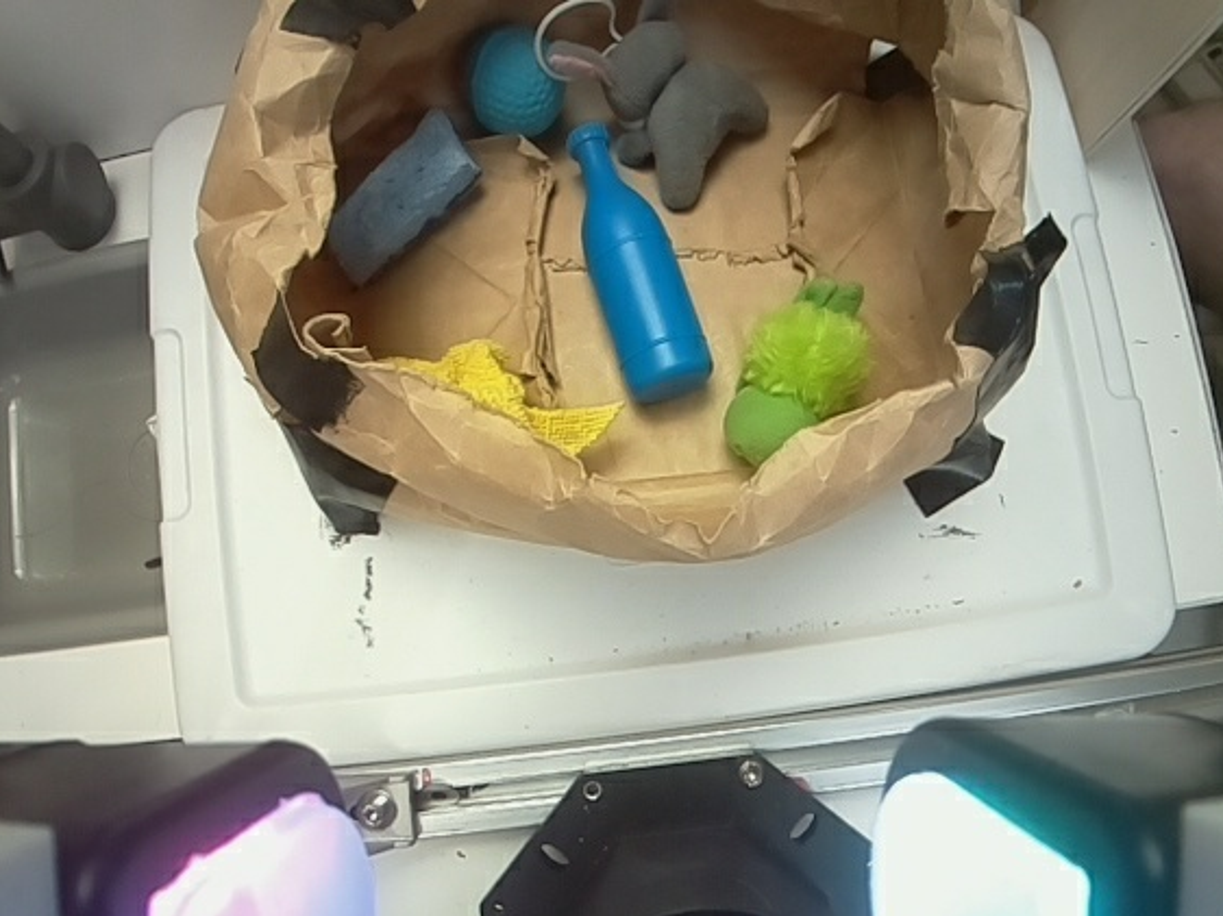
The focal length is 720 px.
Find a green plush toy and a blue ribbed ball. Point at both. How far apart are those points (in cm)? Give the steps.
Green plush toy: at (799, 370), depth ~ 25.0 cm
Blue ribbed ball: at (514, 81), depth ~ 26.4 cm
Difference in the image plane ~ 15.3 cm
Depth difference = 26.4 - 25.0 = 1.4 cm
Straight-line distance = sqrt(difference in the image plane**2 + depth difference**2) = sqrt(15.3**2 + 1.4**2) = 15.4 cm
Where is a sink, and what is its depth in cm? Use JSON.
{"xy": [35, 479], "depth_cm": 38.2}
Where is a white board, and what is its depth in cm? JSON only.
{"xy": [647, 610], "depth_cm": 28.1}
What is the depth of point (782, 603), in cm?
28.0
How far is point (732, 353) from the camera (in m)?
0.288
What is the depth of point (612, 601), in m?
0.282
